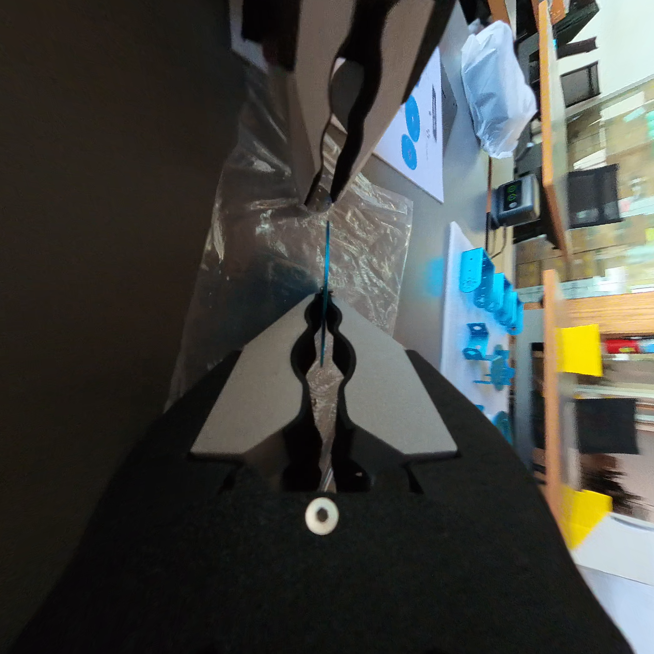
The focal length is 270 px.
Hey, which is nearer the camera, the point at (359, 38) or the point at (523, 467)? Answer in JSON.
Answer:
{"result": "point at (523, 467)"}
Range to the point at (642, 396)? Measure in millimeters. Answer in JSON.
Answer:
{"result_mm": 4342}
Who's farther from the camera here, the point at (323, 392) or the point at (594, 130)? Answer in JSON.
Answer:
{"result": "point at (594, 130)"}
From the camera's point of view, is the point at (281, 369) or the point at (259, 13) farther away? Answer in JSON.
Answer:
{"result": "point at (259, 13)"}
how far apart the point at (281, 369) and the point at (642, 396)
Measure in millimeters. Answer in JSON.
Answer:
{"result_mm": 6665}
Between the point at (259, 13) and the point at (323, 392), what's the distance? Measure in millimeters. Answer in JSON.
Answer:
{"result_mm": 202}
